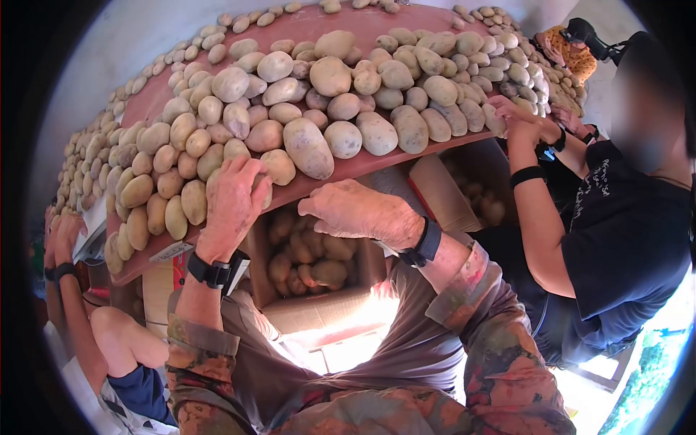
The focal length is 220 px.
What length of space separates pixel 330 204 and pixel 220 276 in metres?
0.17

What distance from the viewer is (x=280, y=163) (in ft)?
1.02

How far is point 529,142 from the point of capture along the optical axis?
0.995 feet

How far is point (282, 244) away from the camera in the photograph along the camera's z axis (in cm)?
61.0

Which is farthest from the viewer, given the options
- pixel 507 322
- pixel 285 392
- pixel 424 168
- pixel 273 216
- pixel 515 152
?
pixel 424 168

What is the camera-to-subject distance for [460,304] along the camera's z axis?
0.25m

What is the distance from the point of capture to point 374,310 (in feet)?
2.23

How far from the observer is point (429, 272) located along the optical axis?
25.7cm

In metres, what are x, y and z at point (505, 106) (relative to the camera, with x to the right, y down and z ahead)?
(0.312, -0.267, 0.383)

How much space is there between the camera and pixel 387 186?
82.9cm

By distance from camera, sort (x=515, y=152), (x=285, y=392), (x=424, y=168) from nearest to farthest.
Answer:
(x=285, y=392) → (x=515, y=152) → (x=424, y=168)

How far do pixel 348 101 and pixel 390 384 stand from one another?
0.47 m

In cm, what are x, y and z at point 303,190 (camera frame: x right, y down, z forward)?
(-10.7, -5.8, 36.3)

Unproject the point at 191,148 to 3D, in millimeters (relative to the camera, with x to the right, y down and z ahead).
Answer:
(-278, -121, 255)

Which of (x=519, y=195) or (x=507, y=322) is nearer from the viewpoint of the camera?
(x=507, y=322)

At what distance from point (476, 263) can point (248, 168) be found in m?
0.31

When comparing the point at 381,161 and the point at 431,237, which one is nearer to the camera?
the point at 431,237

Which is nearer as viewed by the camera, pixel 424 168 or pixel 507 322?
pixel 507 322

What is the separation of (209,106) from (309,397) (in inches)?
19.61

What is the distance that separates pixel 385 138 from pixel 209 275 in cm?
31.8

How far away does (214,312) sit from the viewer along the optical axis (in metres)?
0.21

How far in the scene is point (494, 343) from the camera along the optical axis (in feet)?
0.66

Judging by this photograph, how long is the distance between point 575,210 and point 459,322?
1.111 feet
